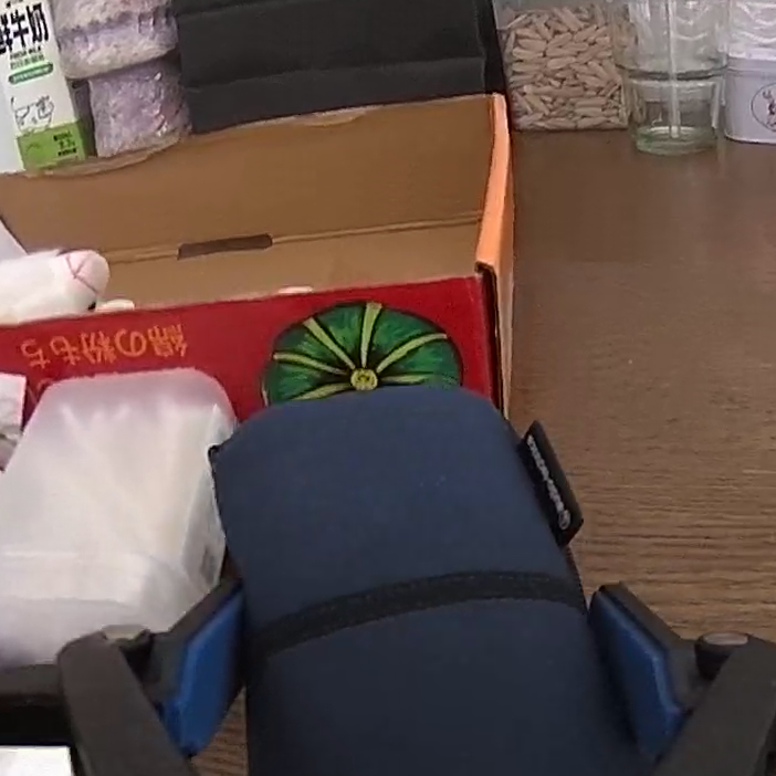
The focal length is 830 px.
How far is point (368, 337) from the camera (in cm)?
22.6
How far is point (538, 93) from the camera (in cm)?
58.4
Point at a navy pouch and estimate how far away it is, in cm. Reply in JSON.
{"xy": [415, 555], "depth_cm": 12.2}
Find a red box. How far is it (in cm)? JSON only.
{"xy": [213, 337], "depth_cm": 22.9}
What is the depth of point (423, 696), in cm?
10.6
